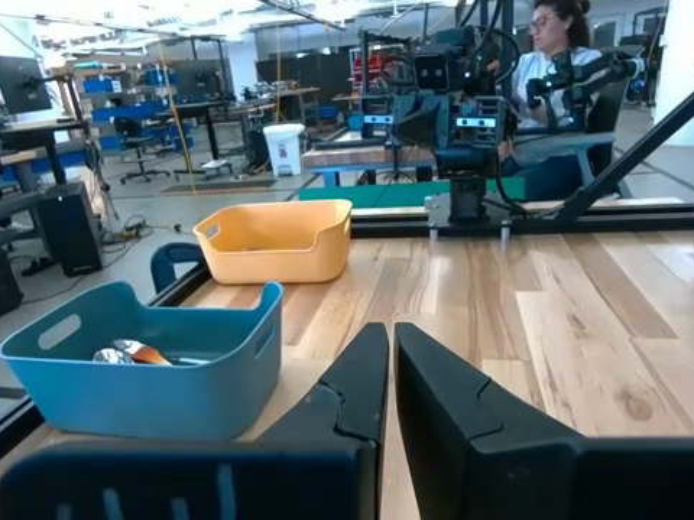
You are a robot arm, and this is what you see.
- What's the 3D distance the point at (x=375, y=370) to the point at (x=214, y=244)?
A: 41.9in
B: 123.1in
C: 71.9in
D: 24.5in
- D: 24.5in
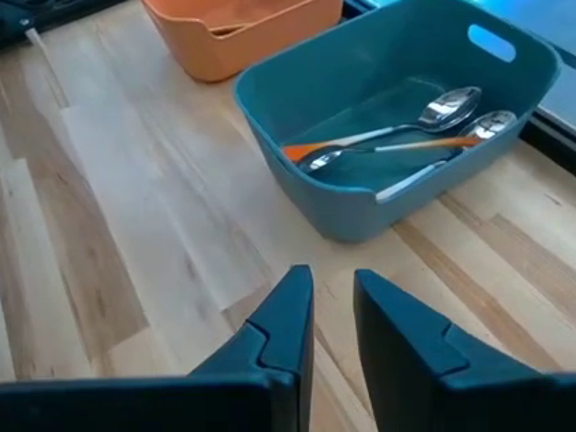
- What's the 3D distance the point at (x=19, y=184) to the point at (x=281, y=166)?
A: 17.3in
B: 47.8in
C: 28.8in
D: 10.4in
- D: 10.4in
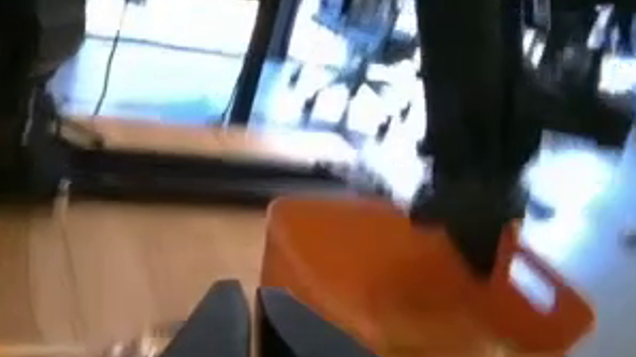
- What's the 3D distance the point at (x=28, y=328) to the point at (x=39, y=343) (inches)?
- 0.6in
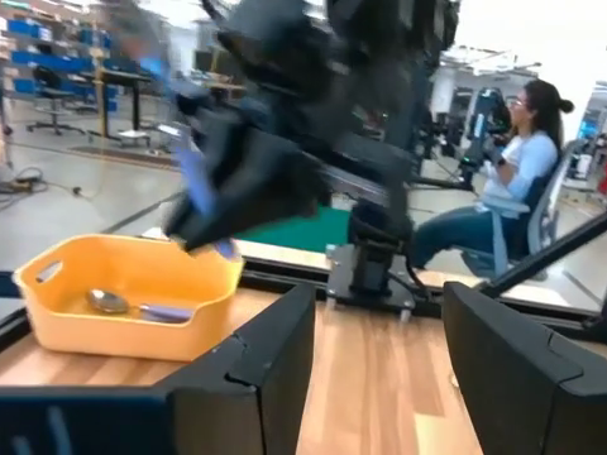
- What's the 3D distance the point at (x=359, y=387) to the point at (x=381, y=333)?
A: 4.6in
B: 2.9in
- A: 4.6in
